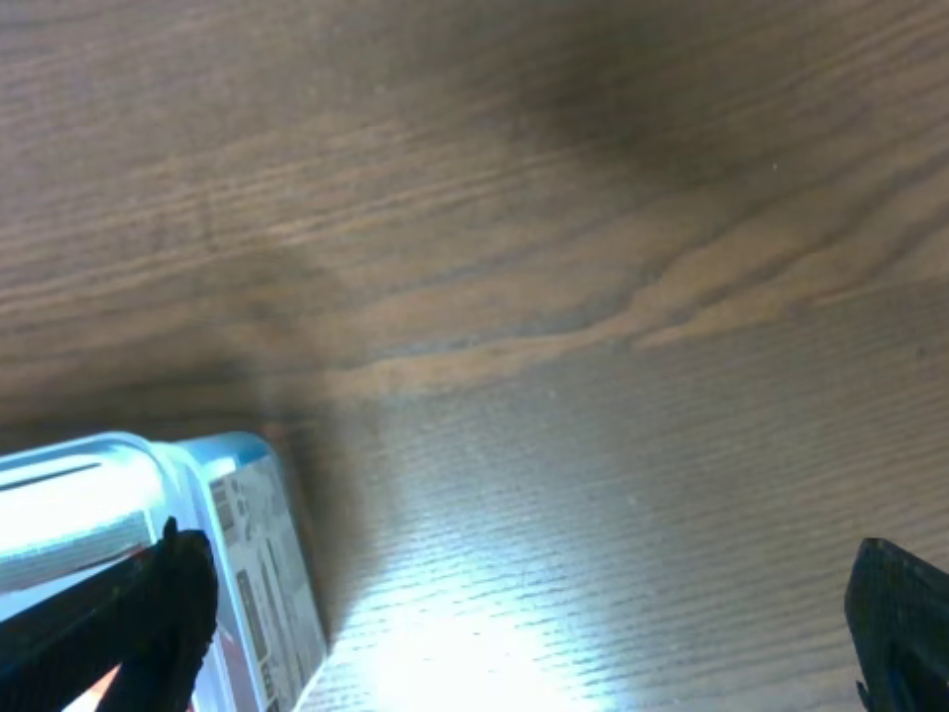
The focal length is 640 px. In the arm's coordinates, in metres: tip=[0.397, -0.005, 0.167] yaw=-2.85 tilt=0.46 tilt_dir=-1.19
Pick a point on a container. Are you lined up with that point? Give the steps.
Container: at (18, 521)
Going straight down, the gripper lands at: (550, 450)
Gap right in the image ≈ -0.181 m
Gap up in the image ≈ -0.021 m
Image right, in the arm's axes = (cos(yaw), sin(yaw)) = (cos(-2.85), sin(-2.85)) = (-0.958, -0.287)
Image up, in the arm's axes = (-sin(yaw), cos(yaw)) = (0.287, -0.958)
Move = gap right * image right + gap up * image up = -0.181 * (-0.958, -0.287) + (-0.021) * (0.287, -0.958) = (0.167, 0.072) m
Goal = tip + move = (0.397, -0.005) + (0.167, 0.072) = (0.564, 0.067) m
Length of the move = sqrt(0.167^2 + 0.072^2) = 0.182 m
Lined up (within 0.02 m)? 0.182 >= 0.02, so no
